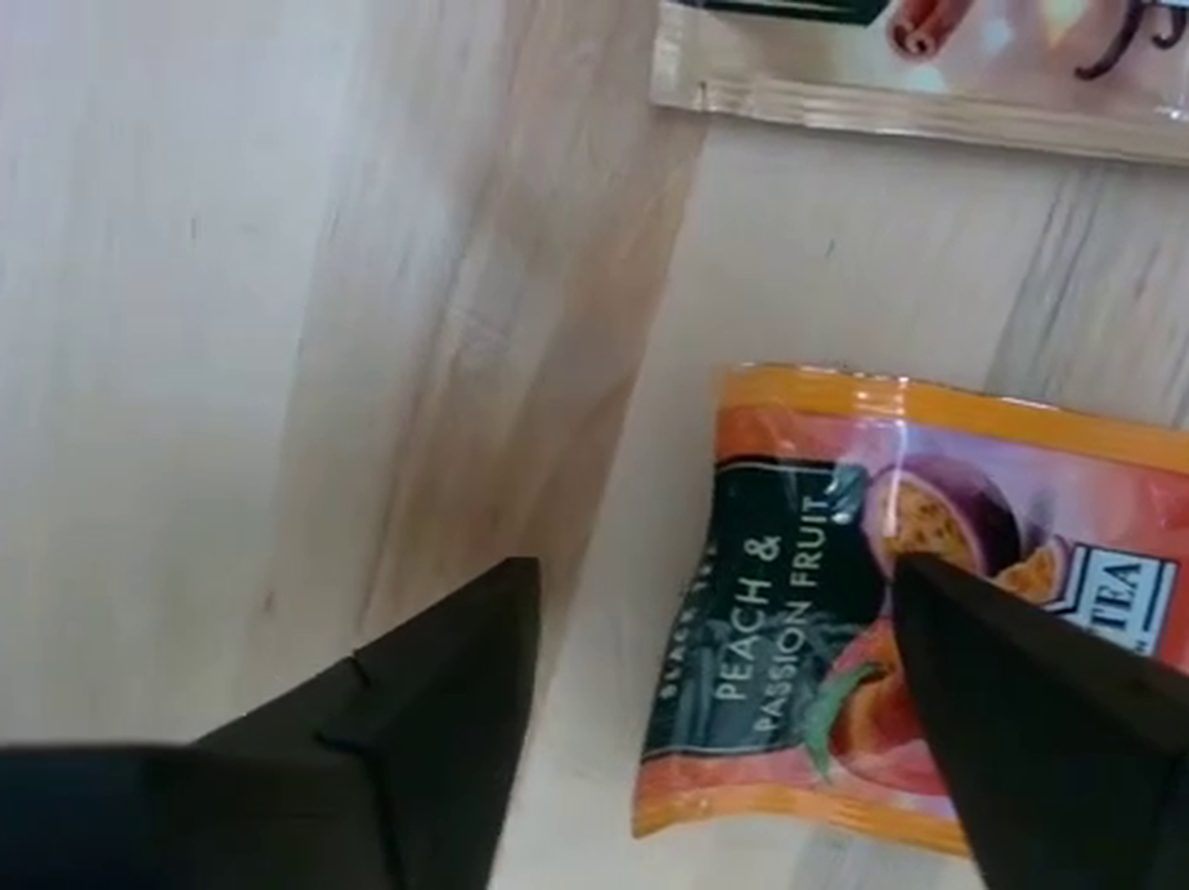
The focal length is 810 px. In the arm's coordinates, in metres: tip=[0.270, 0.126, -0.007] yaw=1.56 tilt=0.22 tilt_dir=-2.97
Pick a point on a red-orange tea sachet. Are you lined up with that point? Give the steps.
Red-orange tea sachet: pixel (864, 652)
Going straight down, the gripper lands at: (723, 595)
Offset right in the picture ≈ 0.018 m
Offset up in the picture ≈ -0.007 m
Picture right, in the arm's axes = (cos(yaw), sin(yaw)) = (cos(1.56), sin(1.56)) = (0.011, 1.000)
Picture up, in the arm's axes = (-sin(yaw), cos(yaw)) = (-1.000, 0.011)
Move = offset right × picture right + offset up × picture up = 0.018 × (0.011, 1.000) + (-0.007) × (-1.000, 0.011) = (0.007, 0.018) m
Goal = tip + move = (0.270, 0.126) + (0.007, 0.018) = (0.277, 0.144) m
Length of the move = √(0.007² + 0.018²) = 0.019 m
Lined up (within 0.02 m)? 0.019 < 0.02, so yes
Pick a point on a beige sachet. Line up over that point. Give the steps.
Beige sachet: pixel (981, 73)
Going straight down, the gripper lands at: (723, 595)
Offset right in the picture ≈ 0.028 m
Offset up in the picture ≈ 0.064 m
Picture right, in the arm's axes = (cos(yaw), sin(yaw)) = (cos(1.56), sin(1.56)) = (0.011, 1.000)
Picture up, in the arm's axes = (-sin(yaw), cos(yaw)) = (-1.000, 0.011)
Move = offset right × picture right + offset up × picture up = 0.028 × (0.011, 1.000) + 0.064 × (-1.000, 0.011) = (-0.064, 0.029) m
Goal = tip + move = (0.270, 0.126) + (-0.064, 0.029) = (0.206, 0.155) m
Length of the move = √((-0.064)² + 0.029²) = 0.070 m
Lined up to begin with (within 0.02 m)? 0.070 ≥ 0.02, so no
